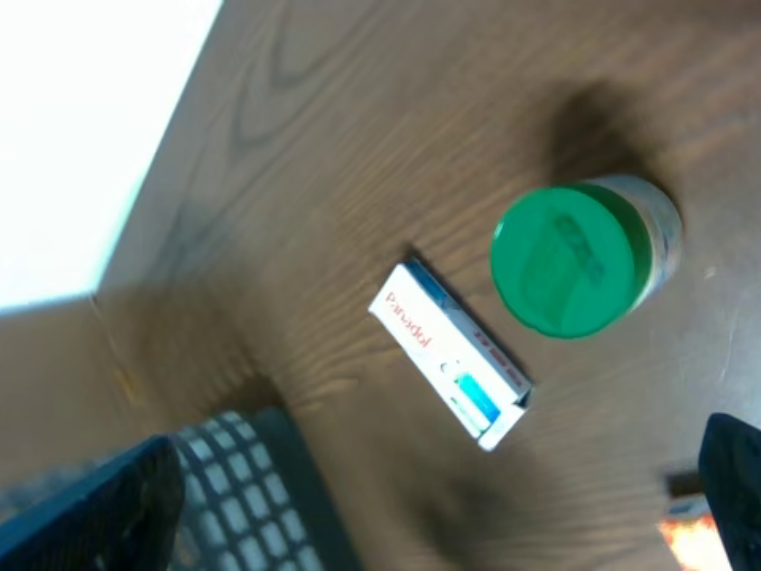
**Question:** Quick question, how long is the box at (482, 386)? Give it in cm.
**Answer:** 12.9

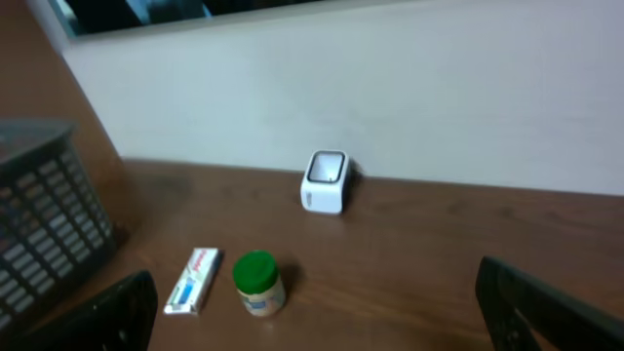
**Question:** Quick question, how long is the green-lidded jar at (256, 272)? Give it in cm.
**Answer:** 9.8

